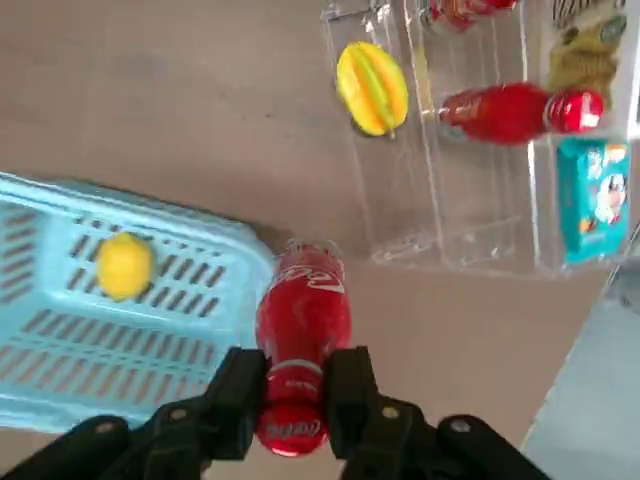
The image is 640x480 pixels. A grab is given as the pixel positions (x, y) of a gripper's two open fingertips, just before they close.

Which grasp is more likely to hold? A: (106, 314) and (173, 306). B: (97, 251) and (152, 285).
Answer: B

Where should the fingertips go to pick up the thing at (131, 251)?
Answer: [[95, 261], [161, 269]]

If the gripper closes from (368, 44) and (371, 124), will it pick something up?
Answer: No

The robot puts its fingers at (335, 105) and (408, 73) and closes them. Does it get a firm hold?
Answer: Yes

